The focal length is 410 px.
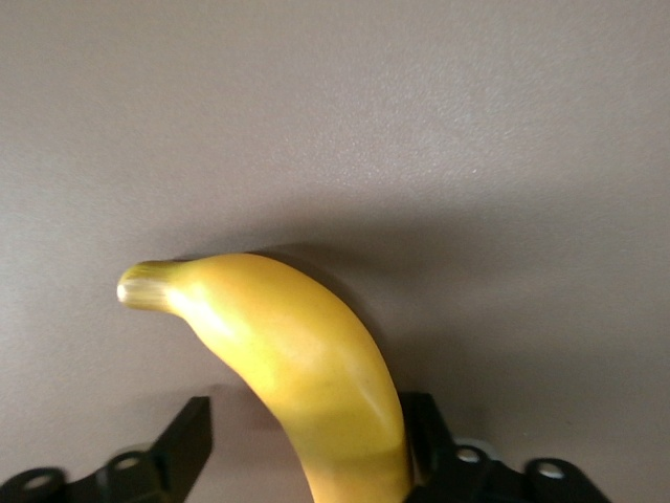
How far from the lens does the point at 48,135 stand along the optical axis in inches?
5.80

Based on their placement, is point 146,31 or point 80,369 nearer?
point 146,31

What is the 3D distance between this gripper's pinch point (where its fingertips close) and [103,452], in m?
0.092

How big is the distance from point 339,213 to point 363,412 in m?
0.064

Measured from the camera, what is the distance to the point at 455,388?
146 millimetres

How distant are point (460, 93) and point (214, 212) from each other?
9.2cm

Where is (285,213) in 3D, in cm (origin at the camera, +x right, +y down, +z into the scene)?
(-1.8, -1.5, 14.2)

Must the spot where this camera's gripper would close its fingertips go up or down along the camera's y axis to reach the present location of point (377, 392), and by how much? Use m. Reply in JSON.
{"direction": "up", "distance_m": 0.021}

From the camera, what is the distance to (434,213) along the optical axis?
13.5 cm

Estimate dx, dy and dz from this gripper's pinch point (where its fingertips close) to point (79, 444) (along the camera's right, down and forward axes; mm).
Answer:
(-100, 18, 7)

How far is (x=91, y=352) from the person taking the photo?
0.531 feet

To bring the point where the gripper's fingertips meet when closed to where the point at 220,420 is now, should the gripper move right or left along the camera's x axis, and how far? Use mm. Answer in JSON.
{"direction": "left", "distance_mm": 36}

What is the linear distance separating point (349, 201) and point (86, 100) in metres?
0.100

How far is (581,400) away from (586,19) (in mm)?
123

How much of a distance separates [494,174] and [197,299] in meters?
0.102

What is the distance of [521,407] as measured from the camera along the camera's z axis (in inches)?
5.66

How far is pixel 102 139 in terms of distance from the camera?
5.70 inches

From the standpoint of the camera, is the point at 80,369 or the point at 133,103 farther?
the point at 80,369

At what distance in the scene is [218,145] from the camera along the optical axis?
140 millimetres

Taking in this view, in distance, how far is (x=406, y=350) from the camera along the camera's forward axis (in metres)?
0.145

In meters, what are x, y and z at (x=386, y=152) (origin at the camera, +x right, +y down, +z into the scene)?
(0.016, -0.034, 0.133)

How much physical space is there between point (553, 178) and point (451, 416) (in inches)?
3.53

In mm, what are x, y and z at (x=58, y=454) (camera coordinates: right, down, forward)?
(-121, 85, 174)

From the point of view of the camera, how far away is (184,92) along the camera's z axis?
138 mm
